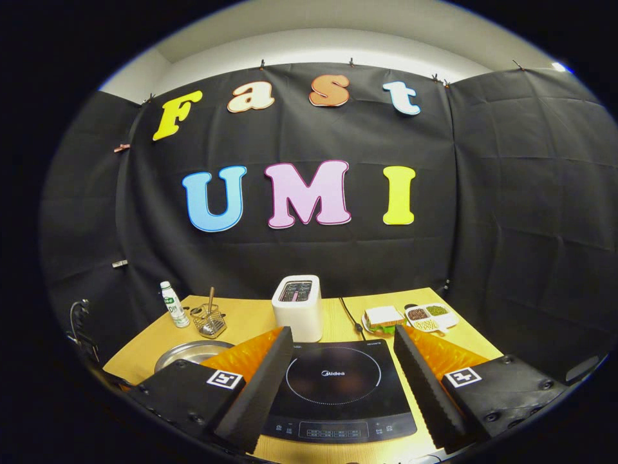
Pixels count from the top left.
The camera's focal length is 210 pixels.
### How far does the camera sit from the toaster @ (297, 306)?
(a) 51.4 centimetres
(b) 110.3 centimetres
(a)

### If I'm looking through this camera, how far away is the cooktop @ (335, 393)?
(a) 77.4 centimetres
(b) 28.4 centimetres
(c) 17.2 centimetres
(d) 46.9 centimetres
(b)

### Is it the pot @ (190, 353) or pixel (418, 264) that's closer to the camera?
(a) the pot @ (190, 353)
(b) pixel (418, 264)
(a)

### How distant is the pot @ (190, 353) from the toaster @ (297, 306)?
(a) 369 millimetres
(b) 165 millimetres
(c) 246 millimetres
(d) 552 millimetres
(a)

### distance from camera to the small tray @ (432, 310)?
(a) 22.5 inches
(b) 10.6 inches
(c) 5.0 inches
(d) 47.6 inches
(a)

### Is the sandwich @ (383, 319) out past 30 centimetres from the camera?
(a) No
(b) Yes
(b)

